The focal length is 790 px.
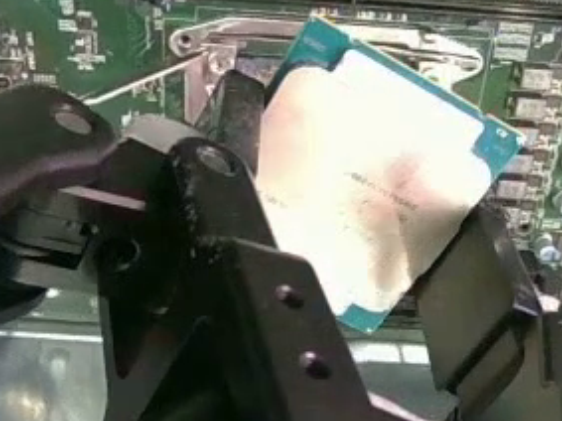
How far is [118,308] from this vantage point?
10.8cm

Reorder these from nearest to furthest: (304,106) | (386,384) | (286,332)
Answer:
(286,332), (304,106), (386,384)

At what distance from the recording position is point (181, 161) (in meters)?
0.11

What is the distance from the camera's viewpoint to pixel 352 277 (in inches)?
5.99

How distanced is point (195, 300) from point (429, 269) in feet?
0.23

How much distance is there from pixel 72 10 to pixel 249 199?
6.88 inches

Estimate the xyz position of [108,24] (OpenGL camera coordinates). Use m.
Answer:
(-0.056, 0.061, -0.259)

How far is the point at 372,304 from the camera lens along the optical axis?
0.510ft

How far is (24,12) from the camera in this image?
0.26 meters

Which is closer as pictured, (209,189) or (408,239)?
(209,189)

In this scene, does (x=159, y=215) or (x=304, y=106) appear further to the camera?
(x=304, y=106)

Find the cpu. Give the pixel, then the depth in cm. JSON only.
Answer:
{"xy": [374, 191], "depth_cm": 14.3}

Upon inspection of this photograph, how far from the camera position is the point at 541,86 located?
0.26 meters

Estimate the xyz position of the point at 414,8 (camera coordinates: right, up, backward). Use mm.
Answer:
(43, 65, -251)

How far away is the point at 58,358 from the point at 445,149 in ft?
0.70

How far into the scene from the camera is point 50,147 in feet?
0.32

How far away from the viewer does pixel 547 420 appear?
9.8 centimetres
